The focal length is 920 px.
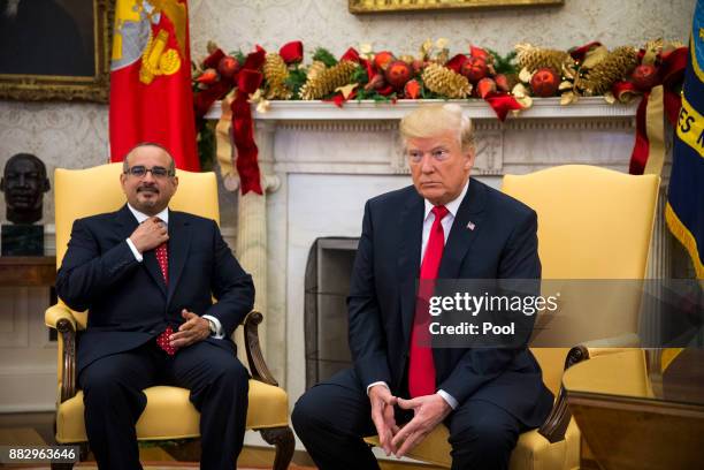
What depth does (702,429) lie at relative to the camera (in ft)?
5.77

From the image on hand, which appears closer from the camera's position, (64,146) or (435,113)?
(435,113)

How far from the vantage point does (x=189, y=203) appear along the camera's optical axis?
3.76 metres

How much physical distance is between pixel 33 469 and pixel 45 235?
131 cm

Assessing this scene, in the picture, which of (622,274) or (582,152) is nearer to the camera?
(622,274)

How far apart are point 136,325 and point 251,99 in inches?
58.4

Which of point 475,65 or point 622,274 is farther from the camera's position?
point 475,65

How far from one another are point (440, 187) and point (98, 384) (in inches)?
50.6

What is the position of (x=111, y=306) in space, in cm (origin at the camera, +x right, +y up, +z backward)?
(-87, -26, -331)

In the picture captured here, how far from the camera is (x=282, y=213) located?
15.4ft

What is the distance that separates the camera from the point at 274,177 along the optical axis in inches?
182

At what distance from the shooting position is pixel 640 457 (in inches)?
72.5

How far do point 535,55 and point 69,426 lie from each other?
7.94ft

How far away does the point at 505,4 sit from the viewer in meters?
4.42

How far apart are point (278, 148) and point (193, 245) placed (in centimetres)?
130

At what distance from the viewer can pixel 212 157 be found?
4.78 metres

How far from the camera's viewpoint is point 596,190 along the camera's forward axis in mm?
3354

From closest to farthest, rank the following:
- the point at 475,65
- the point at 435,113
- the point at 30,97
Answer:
1. the point at 435,113
2. the point at 475,65
3. the point at 30,97

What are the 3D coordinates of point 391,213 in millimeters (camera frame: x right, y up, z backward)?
(126, 68, -2910)

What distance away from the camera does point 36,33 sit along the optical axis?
4.86 m

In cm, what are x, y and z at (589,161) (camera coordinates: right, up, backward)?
(109, 34, -420)

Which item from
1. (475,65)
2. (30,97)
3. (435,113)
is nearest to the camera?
(435,113)

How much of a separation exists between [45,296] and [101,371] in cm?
210
